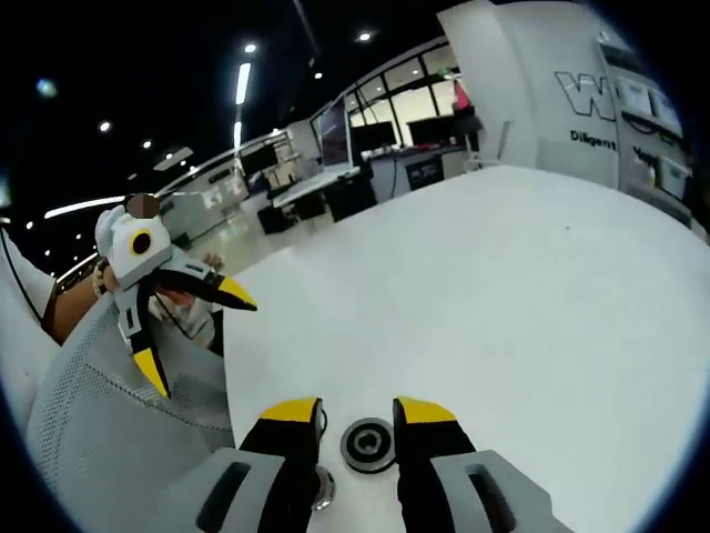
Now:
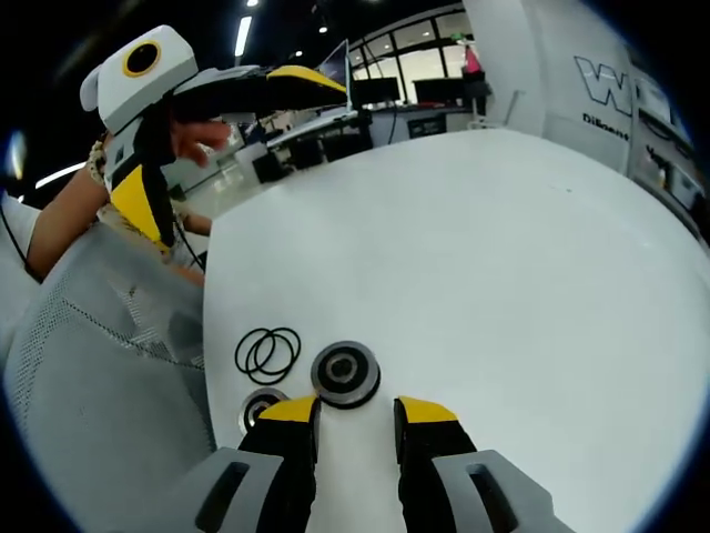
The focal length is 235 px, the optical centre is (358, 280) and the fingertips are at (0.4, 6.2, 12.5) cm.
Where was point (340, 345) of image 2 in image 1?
[364, 422]
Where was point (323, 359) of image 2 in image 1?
[351, 433]
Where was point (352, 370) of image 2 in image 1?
[376, 444]
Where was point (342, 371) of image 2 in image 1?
[367, 443]
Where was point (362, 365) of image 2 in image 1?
[385, 439]
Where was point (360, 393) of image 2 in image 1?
[385, 461]
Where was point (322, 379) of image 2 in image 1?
[350, 450]
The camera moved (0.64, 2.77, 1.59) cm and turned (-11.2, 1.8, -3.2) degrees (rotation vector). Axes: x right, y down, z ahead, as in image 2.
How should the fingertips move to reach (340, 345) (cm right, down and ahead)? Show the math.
Match in image 1: (364, 422)
Lens distortion: too large to triangulate
Depth by eye ≈ 14.7 cm
Right of the camera ≈ -1.2 cm
Down from the camera ≈ 4.2 cm
From the fingertips = (right, down, depth) - fingertips = (-1.2, 4.2, 14.7) - (0.4, 6.2, 12.5) = (-1.6, -2.0, 2.2) cm
Would closing now pinch that exact spot? no
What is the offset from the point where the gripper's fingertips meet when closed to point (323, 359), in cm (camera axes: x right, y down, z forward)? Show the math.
Match in image 1: (351, 433)
Lens distortion: too large to triangulate
Depth by eye ≈ 14.1 cm
Right of the camera ≈ -2.2 cm
Down from the camera ≈ 4.9 cm
From the fingertips = (right, down, depth) - fingertips = (-2.2, 4.9, 14.1) - (0.4, 6.2, 12.5) = (-2.6, -1.3, 1.6) cm
Would closing now pinch that exact spot? no
